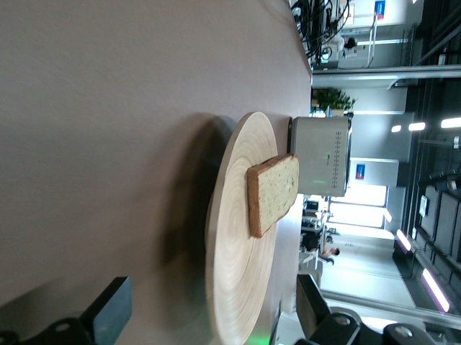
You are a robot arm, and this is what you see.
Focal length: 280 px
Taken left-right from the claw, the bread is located 7.5 cm to the right.
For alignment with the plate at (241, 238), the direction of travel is right.
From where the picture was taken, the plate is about 40.0 cm away.
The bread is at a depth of 44.0 cm.
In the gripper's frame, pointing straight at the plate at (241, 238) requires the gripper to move down.
